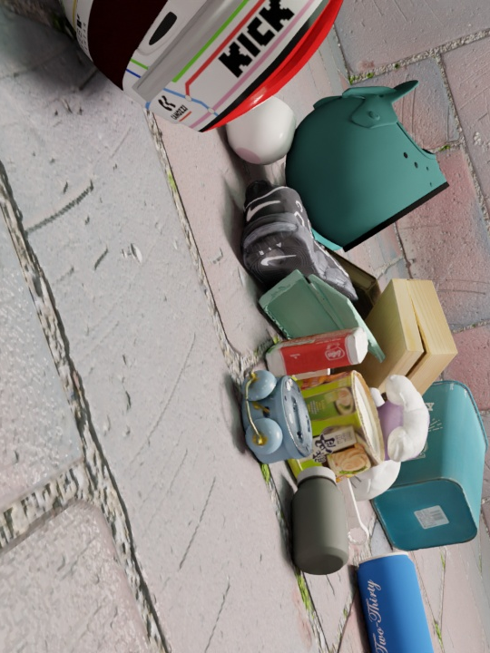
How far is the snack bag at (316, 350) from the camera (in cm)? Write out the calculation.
Edges: (266, 365), (368, 345)
Real size ≈ 12.6 cm
Size in the image = √((368 − 266)² + (365 − 345)²) = 104 px
Focal length ≈ 830 px
Depth = focal length × real size ÷ size in the image = 830 × 12.6 ÷ 104 = 100.6 cm
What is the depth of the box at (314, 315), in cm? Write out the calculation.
Edges: (259, 298), (383, 360)
Real size ≈ 18.0 cm
Size in the image = √((383 − 259)² + (360 − 298)²) = 139 px
Depth = focal length × real size ÷ size in the image = 830 × 18.0 ÷ 139 = 107.5 cm
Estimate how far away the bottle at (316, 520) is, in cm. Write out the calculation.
Edges: (317, 466), (322, 575)
Real size ≈ 11.9 cm
Size in the image = √((322 − 317)² + (575 − 466)²) = 109 px
Depth = focal length × real size ÷ size in the image = 830 × 11.9 ÷ 109 = 90.6 cm
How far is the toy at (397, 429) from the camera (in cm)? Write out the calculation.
Edges: (403, 376), (372, 499)
Real size ≈ 17.4 cm
Size in the image = √((403 − 372)² + (499 − 376)²) = 127 px
Depth = focal length × real size ÷ size in the image = 830 × 17.4 ÷ 127 = 113.7 cm
